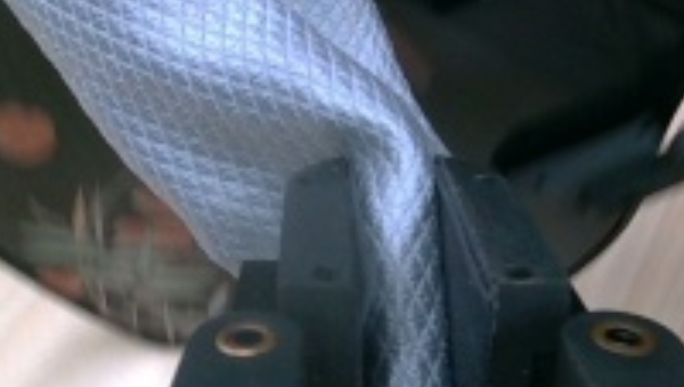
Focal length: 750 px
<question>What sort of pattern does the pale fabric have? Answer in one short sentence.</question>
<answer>The fabric has a criss-cross pattern of small diamonds.</answer>
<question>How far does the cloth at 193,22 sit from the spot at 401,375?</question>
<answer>Best guess: 5.2 cm.</answer>
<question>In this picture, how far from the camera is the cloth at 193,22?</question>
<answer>Maybe 9.6 cm.</answer>
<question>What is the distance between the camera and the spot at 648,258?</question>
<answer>Its depth is about 29.0 cm.</answer>
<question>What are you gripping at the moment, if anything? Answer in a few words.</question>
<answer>A pale bluish-grey cloth.</answer>
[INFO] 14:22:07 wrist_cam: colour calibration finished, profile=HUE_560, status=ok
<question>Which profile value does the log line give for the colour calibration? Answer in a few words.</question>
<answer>HUE_560</answer>
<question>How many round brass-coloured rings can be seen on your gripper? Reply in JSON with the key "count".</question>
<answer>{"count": 2}</answer>
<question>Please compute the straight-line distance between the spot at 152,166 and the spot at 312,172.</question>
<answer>Somewhere around 2.7 cm.</answer>
